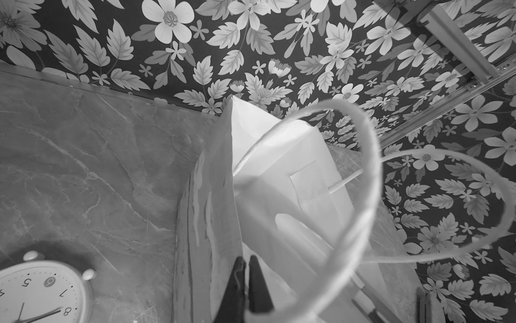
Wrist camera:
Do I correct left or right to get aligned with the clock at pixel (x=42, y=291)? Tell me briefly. Left, that's it.
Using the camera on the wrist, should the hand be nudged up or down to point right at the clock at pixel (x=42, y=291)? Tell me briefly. In the picture, down.
